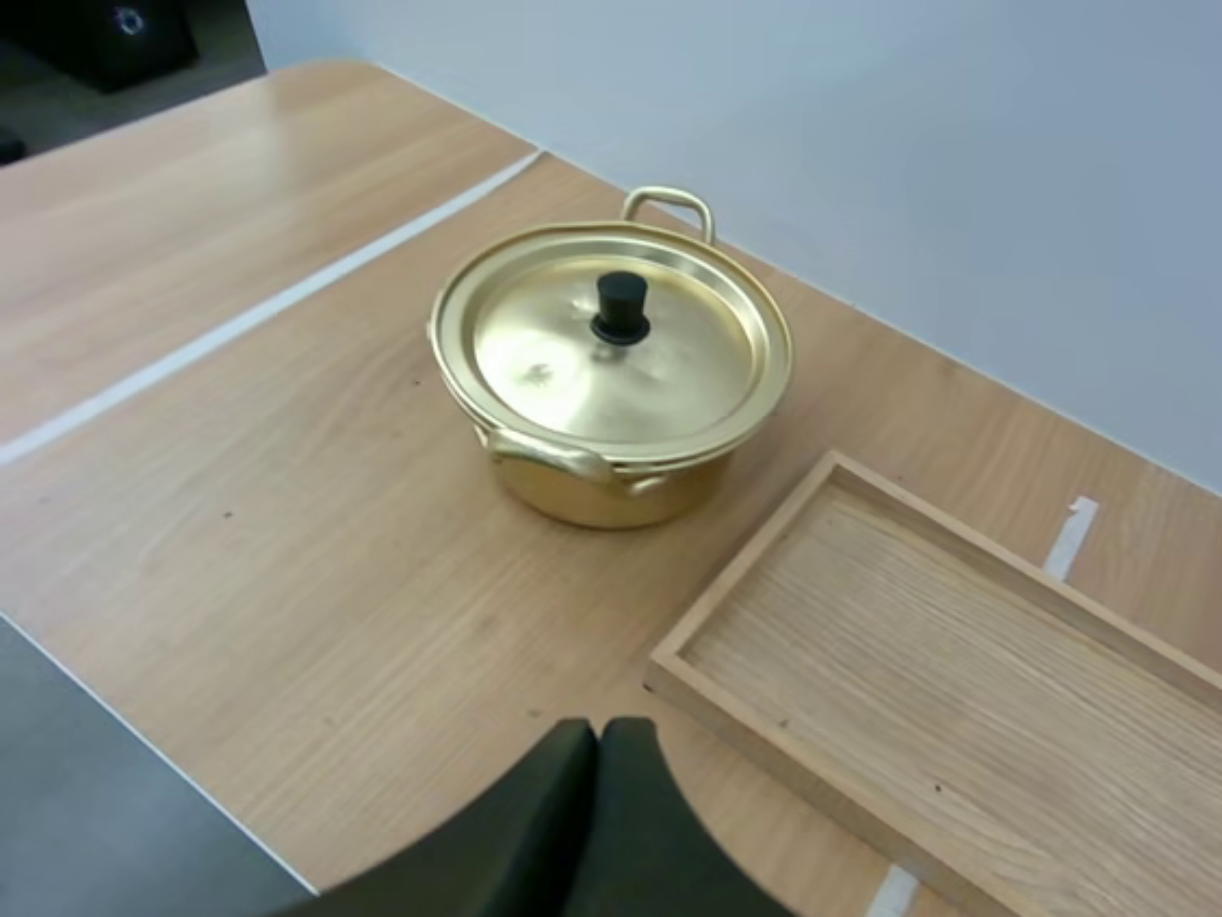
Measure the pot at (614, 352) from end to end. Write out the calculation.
Actual span ≈ 16.7 cm
Opposite edges: (546, 228), (699, 502)
Apparent span = √((699 - 546)² + (502 - 228)²) = 314 px
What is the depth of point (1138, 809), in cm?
35.4
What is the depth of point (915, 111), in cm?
45.5
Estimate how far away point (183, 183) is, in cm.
54.6
